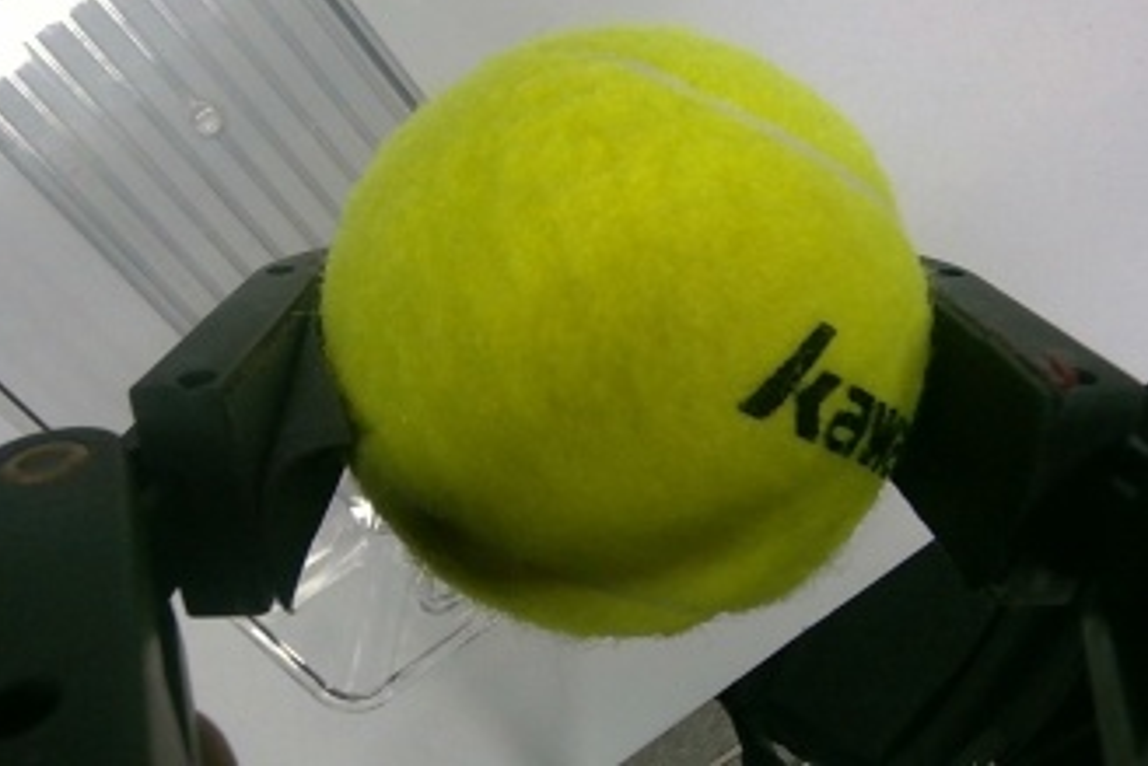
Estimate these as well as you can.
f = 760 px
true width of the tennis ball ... 52 mm
